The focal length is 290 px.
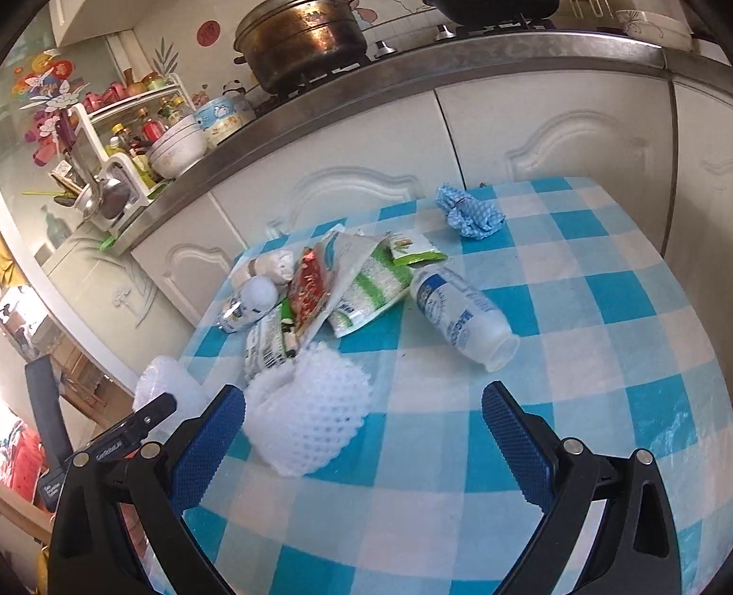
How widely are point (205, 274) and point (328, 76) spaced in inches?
20.64

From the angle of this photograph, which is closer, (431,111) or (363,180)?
(431,111)

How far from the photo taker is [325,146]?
0.385 m

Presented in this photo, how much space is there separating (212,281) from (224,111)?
0.414 m

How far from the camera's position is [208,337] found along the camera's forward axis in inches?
14.32

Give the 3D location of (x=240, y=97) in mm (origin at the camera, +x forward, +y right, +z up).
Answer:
(617, -346, 558)

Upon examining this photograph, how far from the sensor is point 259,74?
459 millimetres

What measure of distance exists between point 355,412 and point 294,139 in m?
0.381

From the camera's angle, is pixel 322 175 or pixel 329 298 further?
pixel 322 175

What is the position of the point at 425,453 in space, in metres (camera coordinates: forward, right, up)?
(0.164, 0.037, -0.098)

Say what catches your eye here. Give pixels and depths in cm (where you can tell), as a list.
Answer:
- pot (302, 33)
- smaller foam net (312, 412)
- crumpled blue cloth (468, 213): 29.2 cm

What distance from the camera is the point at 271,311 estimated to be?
0.981 ft

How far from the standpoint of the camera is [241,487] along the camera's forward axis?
0.600ft

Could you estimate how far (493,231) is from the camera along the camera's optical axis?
291mm

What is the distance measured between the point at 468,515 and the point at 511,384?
0.091 metres

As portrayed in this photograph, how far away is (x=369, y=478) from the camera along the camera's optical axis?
16.4 centimetres

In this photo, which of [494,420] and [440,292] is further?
[440,292]

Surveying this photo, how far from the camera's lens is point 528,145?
12.87 inches
